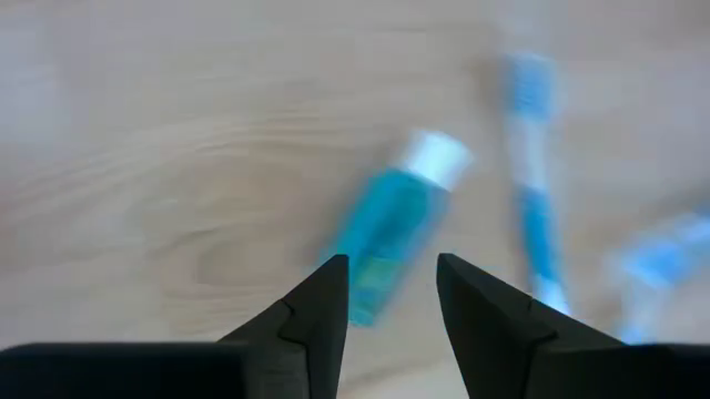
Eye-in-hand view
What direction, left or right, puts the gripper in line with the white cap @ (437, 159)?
right

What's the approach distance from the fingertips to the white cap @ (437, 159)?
~7.2 cm

